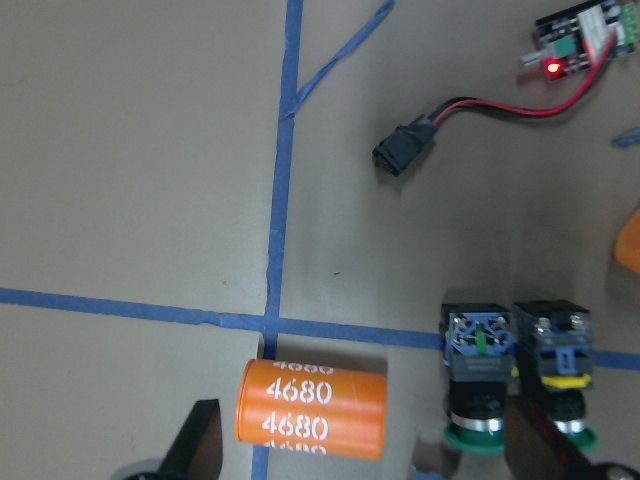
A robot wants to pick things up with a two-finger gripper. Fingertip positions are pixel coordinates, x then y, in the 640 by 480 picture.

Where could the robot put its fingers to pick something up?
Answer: [[299, 455], [317, 335]]

